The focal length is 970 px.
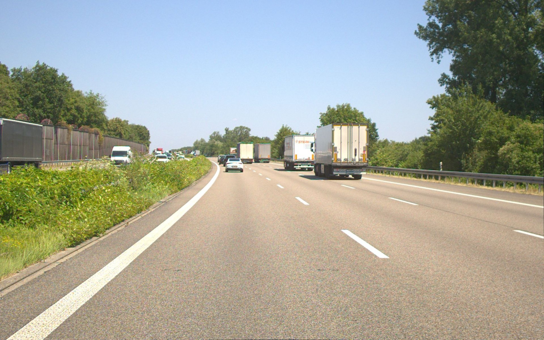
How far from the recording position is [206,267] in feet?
45.6

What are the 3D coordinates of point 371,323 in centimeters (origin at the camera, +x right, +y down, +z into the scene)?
(95, 147, 913)

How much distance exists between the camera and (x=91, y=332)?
8.57 m

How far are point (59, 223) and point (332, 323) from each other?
349 inches

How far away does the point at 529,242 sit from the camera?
61.1ft

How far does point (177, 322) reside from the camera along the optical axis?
9.22m

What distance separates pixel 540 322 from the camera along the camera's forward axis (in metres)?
9.39

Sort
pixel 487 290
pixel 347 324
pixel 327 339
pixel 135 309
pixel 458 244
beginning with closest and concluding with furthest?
pixel 327 339
pixel 347 324
pixel 135 309
pixel 487 290
pixel 458 244

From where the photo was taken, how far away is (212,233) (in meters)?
20.2

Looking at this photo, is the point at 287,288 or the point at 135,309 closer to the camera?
the point at 135,309

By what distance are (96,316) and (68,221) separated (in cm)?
807

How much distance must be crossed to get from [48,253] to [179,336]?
6374 mm

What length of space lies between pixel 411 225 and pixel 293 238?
4819 mm

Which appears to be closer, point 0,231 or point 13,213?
point 0,231

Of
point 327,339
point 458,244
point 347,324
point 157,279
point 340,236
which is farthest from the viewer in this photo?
point 340,236

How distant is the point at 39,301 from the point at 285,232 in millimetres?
10408

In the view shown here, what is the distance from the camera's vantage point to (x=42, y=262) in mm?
13981

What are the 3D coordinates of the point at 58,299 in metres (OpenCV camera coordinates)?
(-2.31, 1.44, 10.60)

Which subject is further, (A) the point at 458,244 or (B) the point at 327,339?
(A) the point at 458,244

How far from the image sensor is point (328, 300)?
10759 millimetres

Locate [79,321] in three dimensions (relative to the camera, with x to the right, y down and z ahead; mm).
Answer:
(-1807, 1457, 9196)

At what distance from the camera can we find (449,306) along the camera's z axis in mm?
10228

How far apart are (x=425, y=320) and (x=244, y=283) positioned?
10.8 feet
